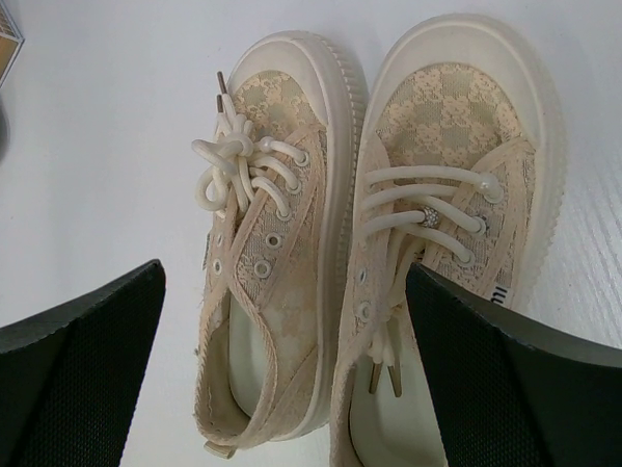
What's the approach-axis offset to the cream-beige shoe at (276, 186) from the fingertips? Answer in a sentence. Depth-wise, along the approach, the cream-beige shoe at (276, 186) lies in front of the fingers by 6.7 cm.
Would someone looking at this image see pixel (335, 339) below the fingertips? Yes.
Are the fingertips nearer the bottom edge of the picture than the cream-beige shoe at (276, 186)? Yes.
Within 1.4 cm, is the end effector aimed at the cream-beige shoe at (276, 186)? no
